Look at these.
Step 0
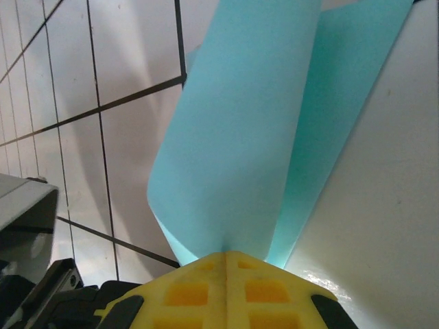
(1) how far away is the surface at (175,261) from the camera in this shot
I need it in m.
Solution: 0.155 meters
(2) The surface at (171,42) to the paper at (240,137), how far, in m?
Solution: 0.084 meters
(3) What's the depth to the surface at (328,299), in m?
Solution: 0.061 meters
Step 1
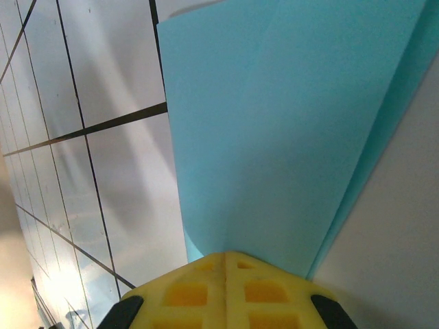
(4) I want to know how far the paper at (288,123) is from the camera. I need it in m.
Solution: 0.066 meters
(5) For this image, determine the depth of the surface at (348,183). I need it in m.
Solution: 0.060 meters
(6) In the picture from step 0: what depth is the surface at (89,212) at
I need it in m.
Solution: 0.238 meters
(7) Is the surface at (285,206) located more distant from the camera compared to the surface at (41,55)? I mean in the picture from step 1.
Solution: no
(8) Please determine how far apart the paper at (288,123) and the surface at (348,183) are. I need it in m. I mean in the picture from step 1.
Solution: 0.020 meters
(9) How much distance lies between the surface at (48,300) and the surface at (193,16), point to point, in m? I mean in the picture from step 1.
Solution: 0.587 meters
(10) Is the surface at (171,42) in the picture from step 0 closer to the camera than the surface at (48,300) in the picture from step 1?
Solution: yes
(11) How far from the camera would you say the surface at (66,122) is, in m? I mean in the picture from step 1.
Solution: 0.198 meters
